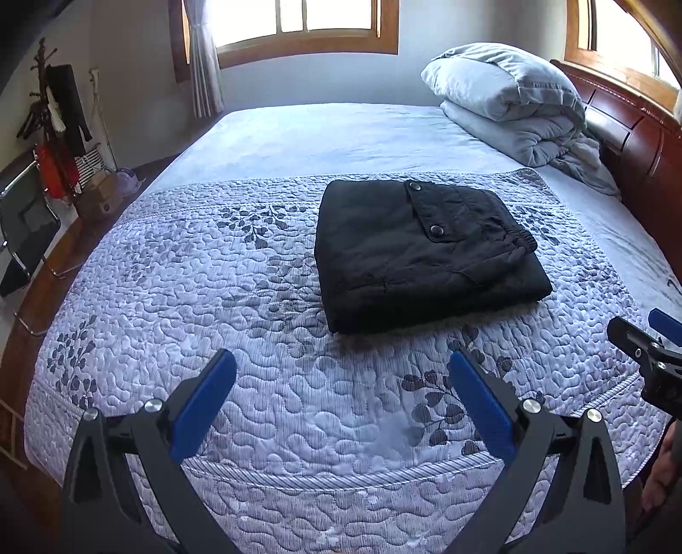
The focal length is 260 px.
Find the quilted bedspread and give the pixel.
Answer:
[213, 277]

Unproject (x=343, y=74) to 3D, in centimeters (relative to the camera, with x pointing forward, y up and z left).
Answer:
(143.0, 145.2, -0.6)

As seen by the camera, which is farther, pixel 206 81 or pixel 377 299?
pixel 206 81

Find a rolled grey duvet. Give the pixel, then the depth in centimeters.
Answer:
(507, 102), 64.5 centimeters

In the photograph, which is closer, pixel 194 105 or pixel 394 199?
pixel 394 199

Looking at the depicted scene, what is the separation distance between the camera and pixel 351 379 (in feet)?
0.846

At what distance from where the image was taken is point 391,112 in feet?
3.549

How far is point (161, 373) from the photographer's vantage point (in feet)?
0.794

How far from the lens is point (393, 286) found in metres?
0.276

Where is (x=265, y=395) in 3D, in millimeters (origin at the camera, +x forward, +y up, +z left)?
(239, -118, 78)

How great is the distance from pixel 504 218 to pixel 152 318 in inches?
21.54

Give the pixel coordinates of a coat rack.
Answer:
(42, 76)

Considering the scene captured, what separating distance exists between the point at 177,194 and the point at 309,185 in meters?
0.363

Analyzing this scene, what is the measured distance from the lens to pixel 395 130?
2.934 ft

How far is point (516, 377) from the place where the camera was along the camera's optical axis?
0.818 ft

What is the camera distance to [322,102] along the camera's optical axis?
1.565 metres

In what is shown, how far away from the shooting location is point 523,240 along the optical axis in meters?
0.315

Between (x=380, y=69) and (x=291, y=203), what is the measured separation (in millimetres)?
1662

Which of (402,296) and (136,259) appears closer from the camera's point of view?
(402,296)

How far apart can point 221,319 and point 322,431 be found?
18.4 centimetres
